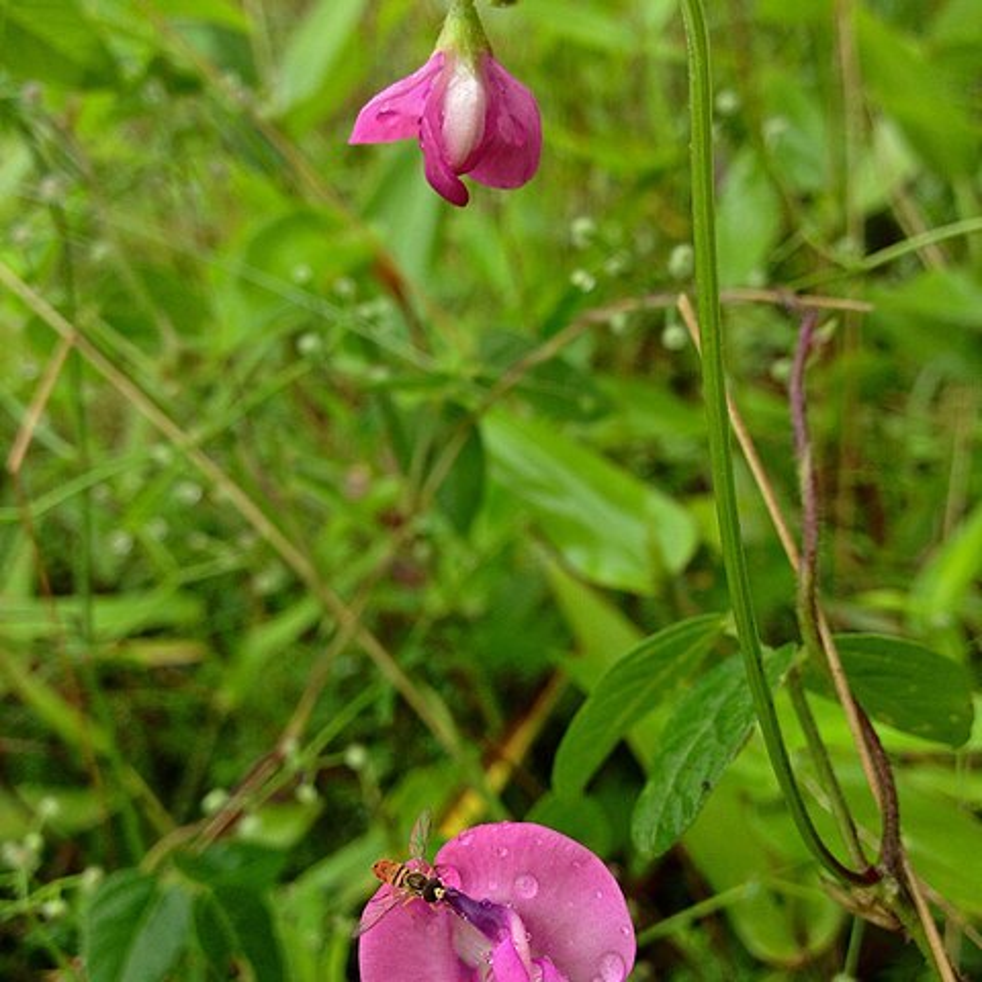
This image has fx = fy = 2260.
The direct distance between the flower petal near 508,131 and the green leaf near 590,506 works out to 151 millimetres.
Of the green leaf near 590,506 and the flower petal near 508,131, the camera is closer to the flower petal.
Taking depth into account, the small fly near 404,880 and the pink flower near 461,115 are 63 millimetres apart.
